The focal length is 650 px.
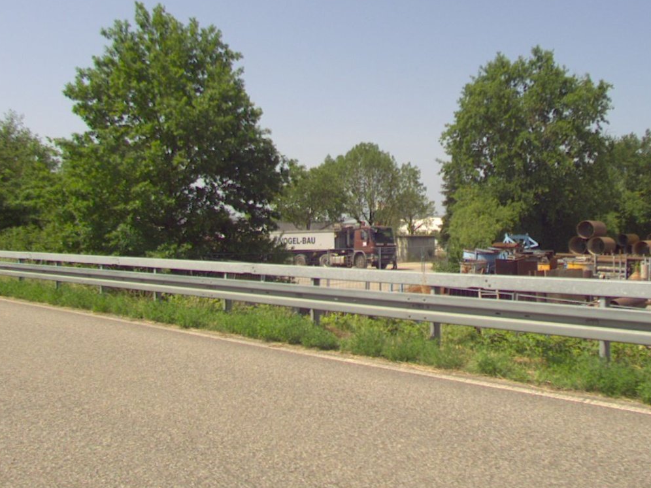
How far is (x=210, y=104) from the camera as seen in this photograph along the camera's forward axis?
17719 millimetres

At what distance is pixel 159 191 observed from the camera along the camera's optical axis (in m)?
17.7

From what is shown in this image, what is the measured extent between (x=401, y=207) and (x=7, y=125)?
46.4 metres

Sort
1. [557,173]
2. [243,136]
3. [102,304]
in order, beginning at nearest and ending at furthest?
[102,304] → [243,136] → [557,173]

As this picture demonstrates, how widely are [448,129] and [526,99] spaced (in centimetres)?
597

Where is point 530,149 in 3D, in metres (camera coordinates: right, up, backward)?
(14.29, 6.41, -44.49)

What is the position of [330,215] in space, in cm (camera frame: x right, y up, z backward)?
(51, 257, -5921)

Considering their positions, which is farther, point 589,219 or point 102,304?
point 589,219

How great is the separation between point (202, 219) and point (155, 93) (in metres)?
3.90

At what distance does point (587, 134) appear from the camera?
44964 millimetres

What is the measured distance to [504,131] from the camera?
1759 inches

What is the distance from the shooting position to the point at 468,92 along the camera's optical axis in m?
45.7

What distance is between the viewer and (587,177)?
48.6 meters

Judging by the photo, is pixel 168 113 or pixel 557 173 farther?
pixel 557 173

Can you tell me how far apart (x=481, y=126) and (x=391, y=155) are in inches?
796

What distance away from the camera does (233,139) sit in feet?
61.2

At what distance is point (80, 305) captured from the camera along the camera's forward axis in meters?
11.7

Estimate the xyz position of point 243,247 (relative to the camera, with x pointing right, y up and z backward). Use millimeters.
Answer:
(-2587, -110, -20971)

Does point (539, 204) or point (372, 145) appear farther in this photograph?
point (372, 145)

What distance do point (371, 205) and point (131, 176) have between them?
46.7m

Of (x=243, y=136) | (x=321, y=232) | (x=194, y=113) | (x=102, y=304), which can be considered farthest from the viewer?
(x=321, y=232)

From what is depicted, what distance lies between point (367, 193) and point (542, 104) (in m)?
21.7

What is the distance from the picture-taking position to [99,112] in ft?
62.4
